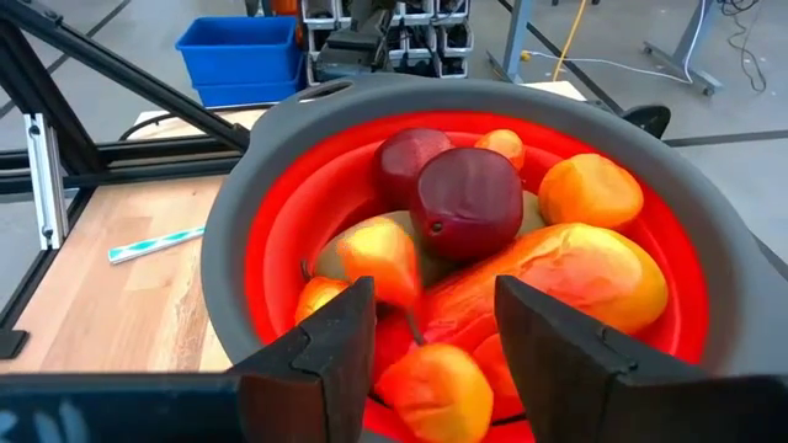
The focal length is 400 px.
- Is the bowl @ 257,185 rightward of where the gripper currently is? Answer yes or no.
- No.
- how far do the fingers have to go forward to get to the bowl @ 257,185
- Close to 0.069 metres.
